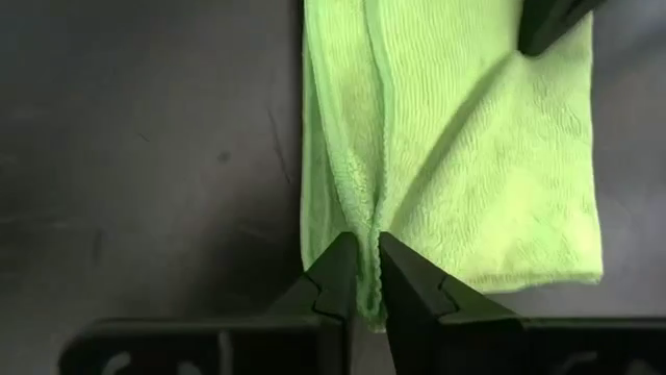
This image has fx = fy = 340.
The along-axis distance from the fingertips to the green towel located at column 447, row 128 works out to 0.084 m.
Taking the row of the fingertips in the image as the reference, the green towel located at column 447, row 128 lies above it.
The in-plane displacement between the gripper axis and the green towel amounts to 0.049 m to the right and 0.025 m up.
